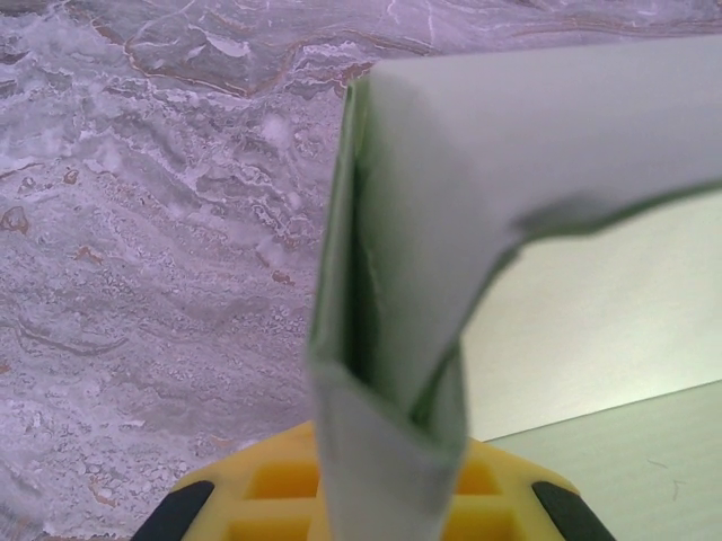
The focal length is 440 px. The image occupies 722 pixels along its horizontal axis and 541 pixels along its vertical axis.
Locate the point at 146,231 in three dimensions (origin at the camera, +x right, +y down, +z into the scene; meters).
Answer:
(-0.114, -0.020, 0.228)

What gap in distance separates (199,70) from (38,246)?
13.4cm

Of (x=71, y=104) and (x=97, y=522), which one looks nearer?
(x=97, y=522)

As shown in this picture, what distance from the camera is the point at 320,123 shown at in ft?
0.854

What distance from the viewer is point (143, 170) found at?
239 millimetres

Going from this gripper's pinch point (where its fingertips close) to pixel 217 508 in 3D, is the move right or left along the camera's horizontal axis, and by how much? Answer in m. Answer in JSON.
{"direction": "left", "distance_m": 0.021}

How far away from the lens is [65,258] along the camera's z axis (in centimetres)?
21.9

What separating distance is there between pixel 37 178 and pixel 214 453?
17.2cm

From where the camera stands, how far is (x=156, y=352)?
8.18 inches

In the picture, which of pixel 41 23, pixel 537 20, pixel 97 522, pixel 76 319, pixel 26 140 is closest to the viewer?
pixel 97 522

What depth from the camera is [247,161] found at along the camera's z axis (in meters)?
0.247

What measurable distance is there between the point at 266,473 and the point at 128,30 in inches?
11.89

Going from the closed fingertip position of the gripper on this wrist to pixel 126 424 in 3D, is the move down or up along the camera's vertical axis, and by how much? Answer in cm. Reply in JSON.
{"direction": "down", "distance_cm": 3.4}

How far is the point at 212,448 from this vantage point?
196 mm

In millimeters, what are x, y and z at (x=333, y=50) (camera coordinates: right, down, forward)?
(-21, -141, 281)

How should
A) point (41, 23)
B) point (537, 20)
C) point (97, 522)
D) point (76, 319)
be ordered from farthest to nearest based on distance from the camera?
point (537, 20), point (41, 23), point (76, 319), point (97, 522)

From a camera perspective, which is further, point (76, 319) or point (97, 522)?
point (76, 319)

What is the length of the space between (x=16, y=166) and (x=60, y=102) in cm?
4.5

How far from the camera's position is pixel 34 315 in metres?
0.208

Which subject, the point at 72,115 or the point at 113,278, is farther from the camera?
the point at 72,115

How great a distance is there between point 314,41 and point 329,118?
0.062 metres

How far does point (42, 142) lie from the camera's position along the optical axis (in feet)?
0.786

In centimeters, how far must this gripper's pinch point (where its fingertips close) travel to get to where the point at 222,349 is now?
13.7

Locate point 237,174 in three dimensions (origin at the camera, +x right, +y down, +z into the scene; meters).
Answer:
(-0.071, -0.054, 0.244)

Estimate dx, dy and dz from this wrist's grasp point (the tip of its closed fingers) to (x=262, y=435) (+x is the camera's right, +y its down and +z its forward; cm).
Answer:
(-4.8, 3.9, 10.7)

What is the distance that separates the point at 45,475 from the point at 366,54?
0.280m

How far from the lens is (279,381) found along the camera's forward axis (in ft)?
0.684
